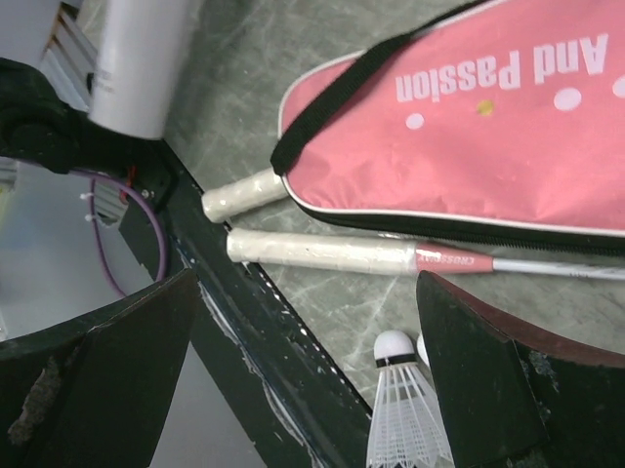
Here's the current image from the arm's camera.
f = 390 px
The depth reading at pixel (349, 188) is 24.0 cm.
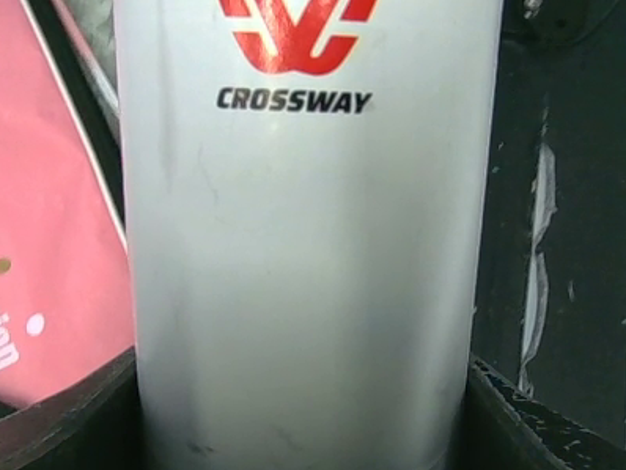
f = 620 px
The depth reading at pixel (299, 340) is 8.8 cm.
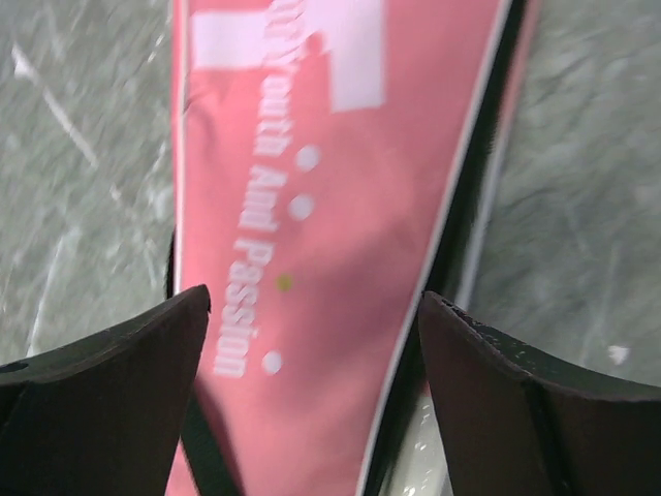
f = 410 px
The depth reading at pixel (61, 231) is 25.2 cm.
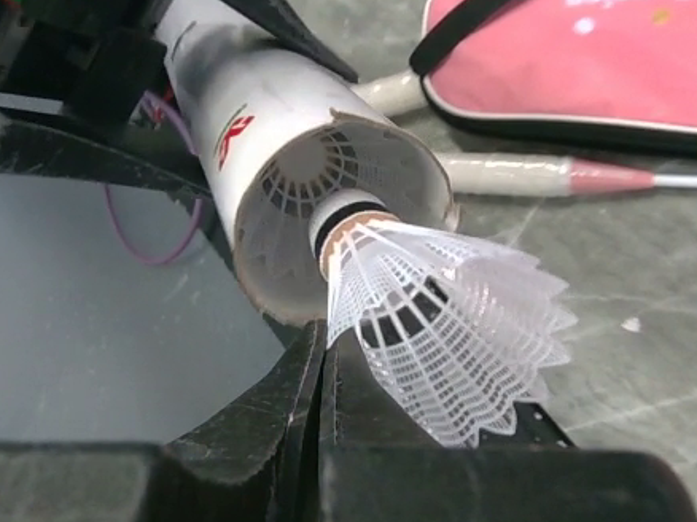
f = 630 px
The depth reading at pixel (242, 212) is 16.6 cm.
